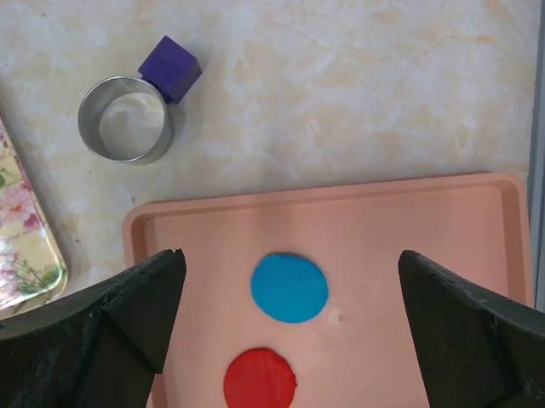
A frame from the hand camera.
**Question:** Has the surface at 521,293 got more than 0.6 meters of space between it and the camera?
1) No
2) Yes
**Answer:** 1

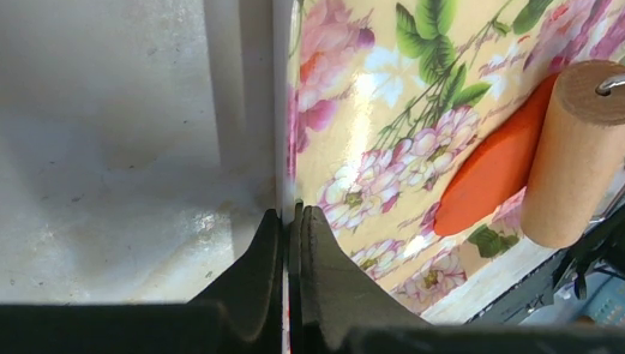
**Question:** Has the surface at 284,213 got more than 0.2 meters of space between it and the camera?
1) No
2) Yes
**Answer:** 1

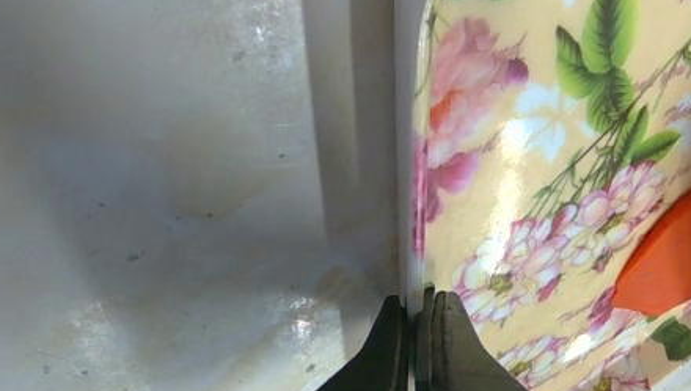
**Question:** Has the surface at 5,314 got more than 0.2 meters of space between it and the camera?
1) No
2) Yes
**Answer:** 1

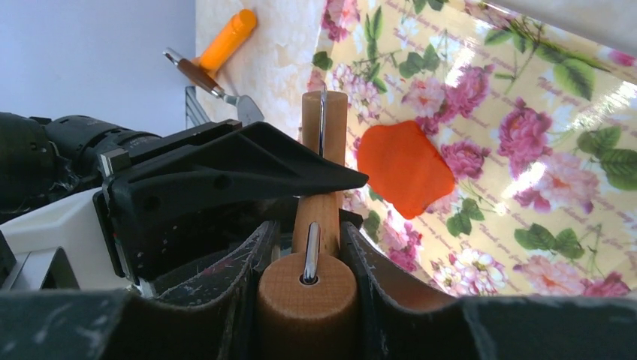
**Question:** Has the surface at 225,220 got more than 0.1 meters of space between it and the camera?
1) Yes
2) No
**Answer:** 1

